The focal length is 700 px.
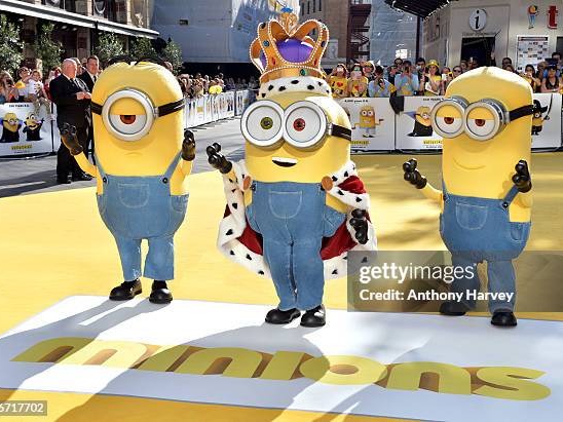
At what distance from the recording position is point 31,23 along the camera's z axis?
25545 mm

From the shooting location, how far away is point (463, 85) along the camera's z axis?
452 cm

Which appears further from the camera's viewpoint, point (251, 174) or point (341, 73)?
point (341, 73)

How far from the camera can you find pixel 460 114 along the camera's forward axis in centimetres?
434

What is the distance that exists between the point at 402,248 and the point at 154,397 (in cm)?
363

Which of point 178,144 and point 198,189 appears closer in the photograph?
point 178,144

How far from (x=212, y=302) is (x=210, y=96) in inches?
704

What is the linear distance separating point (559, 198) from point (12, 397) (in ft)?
25.3

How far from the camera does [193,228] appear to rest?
302 inches

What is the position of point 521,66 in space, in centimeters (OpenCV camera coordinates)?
(825, -498, 2389)

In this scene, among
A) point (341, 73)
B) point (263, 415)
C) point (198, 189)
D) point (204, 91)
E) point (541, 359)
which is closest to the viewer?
point (263, 415)

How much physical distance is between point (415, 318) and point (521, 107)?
1.55 metres

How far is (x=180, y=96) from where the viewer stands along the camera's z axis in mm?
5014

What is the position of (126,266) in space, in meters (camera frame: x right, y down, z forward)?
(-1.13, 0.41, 5.13)

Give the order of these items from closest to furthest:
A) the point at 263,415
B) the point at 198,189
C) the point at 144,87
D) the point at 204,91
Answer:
the point at 263,415 → the point at 144,87 → the point at 198,189 → the point at 204,91

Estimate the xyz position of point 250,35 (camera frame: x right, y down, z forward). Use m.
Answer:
(-2.06, -11.56, 45.97)

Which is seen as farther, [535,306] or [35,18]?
[35,18]

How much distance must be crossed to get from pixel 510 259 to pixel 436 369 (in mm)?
1047

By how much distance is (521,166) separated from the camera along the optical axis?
4.18 meters

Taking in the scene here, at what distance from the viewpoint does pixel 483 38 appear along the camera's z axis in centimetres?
2402

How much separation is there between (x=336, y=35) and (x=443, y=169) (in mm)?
60819

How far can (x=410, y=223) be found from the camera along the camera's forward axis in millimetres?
7868

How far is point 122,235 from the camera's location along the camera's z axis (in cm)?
500
